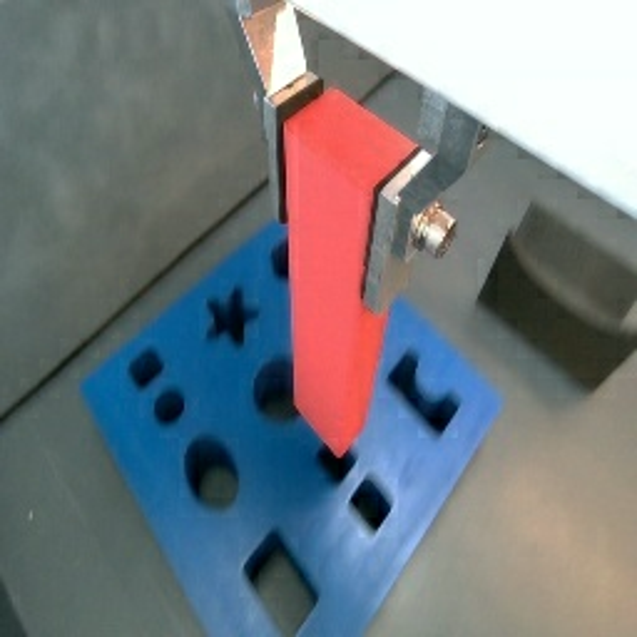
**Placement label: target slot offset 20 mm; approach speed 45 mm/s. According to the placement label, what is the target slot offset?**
20 mm

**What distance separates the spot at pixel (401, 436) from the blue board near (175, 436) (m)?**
0.163 metres

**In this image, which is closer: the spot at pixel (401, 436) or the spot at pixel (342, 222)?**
the spot at pixel (342, 222)

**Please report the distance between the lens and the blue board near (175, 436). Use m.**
0.277 metres

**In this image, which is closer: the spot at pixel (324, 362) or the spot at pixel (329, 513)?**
the spot at pixel (324, 362)

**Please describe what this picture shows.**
A gripper holds a long red block above a blue board with variously shaped holes, on a grey surface with a dark object to the right.

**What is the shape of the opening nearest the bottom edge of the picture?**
The opening nearest the bottom edge is rectangular.

